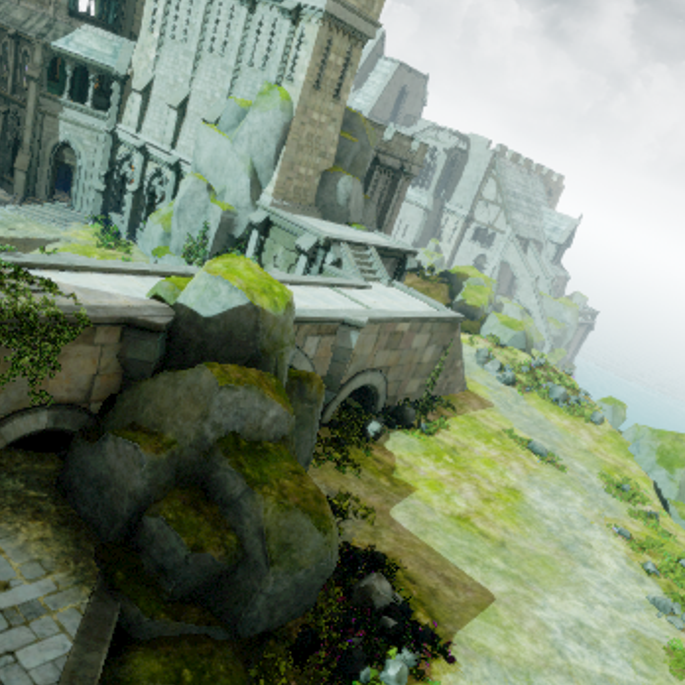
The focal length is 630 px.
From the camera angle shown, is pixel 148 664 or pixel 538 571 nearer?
pixel 148 664

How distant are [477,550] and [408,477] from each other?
4358 millimetres

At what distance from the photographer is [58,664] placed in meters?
11.4

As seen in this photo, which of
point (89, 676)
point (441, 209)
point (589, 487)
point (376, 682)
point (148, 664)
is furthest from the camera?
point (441, 209)

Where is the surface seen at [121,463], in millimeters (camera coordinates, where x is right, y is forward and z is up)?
(-5471, 14999, -3023)

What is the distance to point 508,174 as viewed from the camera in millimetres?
75745

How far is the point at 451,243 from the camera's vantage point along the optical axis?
75785mm

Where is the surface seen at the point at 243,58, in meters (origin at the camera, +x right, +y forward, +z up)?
(-5.18, 35.02, 14.02)

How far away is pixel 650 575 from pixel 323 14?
2811 centimetres

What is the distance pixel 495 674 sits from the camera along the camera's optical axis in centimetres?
1542

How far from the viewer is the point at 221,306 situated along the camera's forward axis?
1700 cm

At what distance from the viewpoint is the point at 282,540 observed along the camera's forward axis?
549 inches

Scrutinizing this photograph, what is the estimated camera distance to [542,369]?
43.5 metres

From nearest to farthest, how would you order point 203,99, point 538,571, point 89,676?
point 89,676 < point 538,571 < point 203,99

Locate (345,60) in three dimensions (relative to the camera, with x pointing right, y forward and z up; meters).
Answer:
(0.03, 34.19, 13.50)

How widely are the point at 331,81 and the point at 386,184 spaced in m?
12.0

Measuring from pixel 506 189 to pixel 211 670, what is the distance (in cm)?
6867

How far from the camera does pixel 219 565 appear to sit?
44.6 ft

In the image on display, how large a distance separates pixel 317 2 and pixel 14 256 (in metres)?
20.7

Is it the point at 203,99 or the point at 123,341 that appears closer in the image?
the point at 123,341

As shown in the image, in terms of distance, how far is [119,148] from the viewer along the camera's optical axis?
4115 centimetres

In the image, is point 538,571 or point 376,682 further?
point 538,571

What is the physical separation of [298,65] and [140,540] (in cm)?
2564
